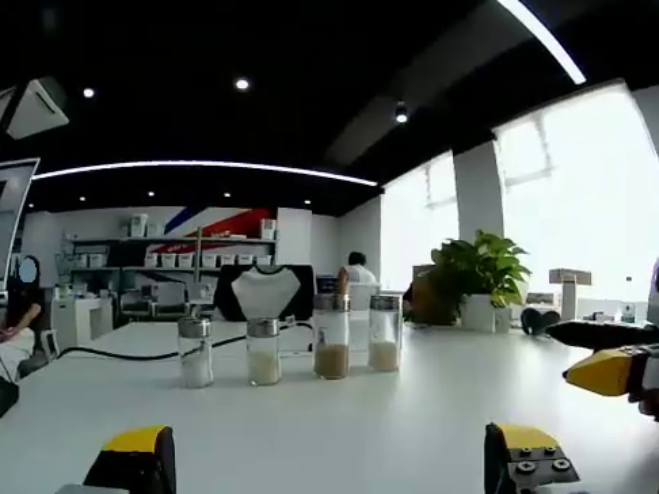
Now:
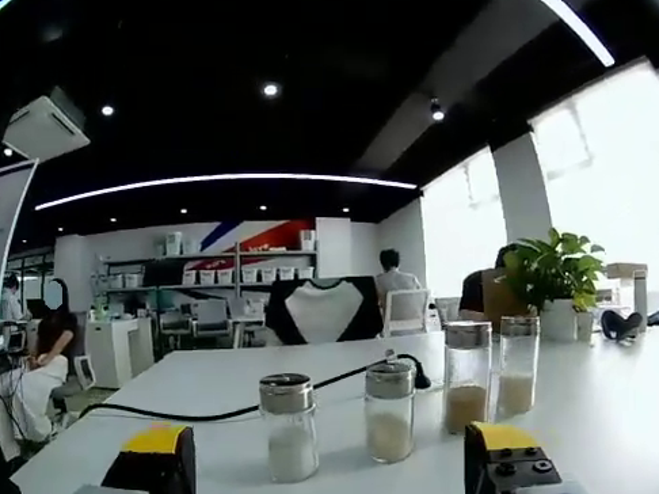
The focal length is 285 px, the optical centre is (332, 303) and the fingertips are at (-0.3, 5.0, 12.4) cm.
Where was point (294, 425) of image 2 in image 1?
[197, 346]
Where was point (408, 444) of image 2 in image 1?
[276, 373]
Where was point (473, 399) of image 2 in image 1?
[335, 352]
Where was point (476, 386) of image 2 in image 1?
[338, 341]
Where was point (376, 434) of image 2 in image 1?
[254, 366]
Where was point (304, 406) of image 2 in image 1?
[203, 334]
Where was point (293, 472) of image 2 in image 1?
[196, 381]
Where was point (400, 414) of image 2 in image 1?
[270, 350]
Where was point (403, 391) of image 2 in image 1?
[272, 334]
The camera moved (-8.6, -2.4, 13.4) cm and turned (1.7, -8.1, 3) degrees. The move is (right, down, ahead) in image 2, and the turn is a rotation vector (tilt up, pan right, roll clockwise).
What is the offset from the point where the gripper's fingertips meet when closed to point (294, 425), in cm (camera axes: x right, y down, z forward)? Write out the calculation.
In image 1: (197, 346)
Lens distortion: small
Without the rotation = (197, 346) rotated by (-1.7, 8.1, -3) degrees = (245, 358)
Parallax in y = 358 − 425 = -67 px
Pixels from centre = 358 − 303 = 55 px
Depth = (focal length × move down − pixels from centre × move ahead) / parallax = (285 × (-2.4) − 55 × 13.4) / (-67) = (-684 − 737) / (-67) = -1421 / (-67) = 21.2 cm
Right of the camera ≈ -3.0 cm
Down from the camera ≈ 9.7 cm
From the fingertips = (right, down, depth) − fingertips = (-3.0, 9.7, 21.2) − (-0.3, 5.0, 12.4) = (-2.7, 4.7, 8.8) cm
Is that point where the fingertips would close? no
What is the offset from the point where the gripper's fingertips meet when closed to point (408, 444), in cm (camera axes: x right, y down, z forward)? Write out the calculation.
In image 1: (276, 373)
Lens distortion: too large to triangulate
Depth ≈ 23.7 cm
Right of the camera ≈ 7.2 cm
Down from the camera ≈ 13.1 cm
From the fingertips = (right, down, depth) − fingertips = (7.2, 13.1, 23.7) − (-0.3, 5.0, 12.4) = (7.5, 8.1, 11.3) cm
Is that point where the fingertips would close? no
